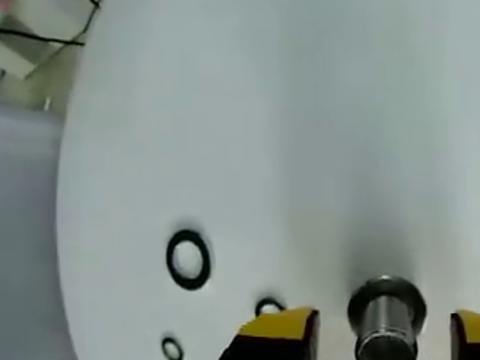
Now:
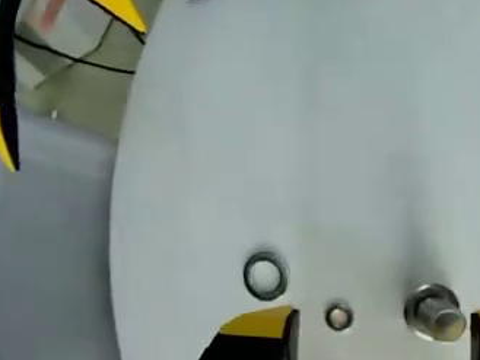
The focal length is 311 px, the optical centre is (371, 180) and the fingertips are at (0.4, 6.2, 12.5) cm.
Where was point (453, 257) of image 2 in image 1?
[432, 243]
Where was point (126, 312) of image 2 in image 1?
[76, 301]
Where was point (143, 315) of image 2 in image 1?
[94, 305]
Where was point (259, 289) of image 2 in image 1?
[183, 273]
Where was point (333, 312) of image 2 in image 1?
[265, 306]
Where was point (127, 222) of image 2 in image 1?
[72, 203]
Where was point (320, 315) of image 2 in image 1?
[253, 310]
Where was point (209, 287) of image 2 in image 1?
[148, 271]
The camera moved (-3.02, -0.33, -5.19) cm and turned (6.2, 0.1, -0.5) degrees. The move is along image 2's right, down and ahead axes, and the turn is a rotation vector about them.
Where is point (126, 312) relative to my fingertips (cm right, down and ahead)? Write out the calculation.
Same point in image 1: (76, 301)
Lens distortion: too large to triangulate
Estimated depth ≈ 19.3 cm
Right of the camera ≈ -22.0 cm
Down from the camera ≈ 11.9 cm
From the fingertips = (right, down, depth) − fingertips = (-22.0, 11.9, 19.3) − (0.4, 6.2, 12.5) = (-22.4, 5.7, 6.8) cm
Between the fingers? no
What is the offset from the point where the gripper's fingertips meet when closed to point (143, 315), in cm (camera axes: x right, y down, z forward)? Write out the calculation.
Same point in image 1: (94, 305)
Lens distortion: too large to triangulate
Estimated depth ≈ 19.3 cm
Right of the camera ≈ -19.5 cm
Down from the camera ≈ 11.6 cm
From the fingertips = (right, down, depth) − fingertips = (-19.5, 11.6, 19.3) − (0.4, 6.2, 12.5) = (-19.9, 5.4, 6.8) cm
Between the fingers? no
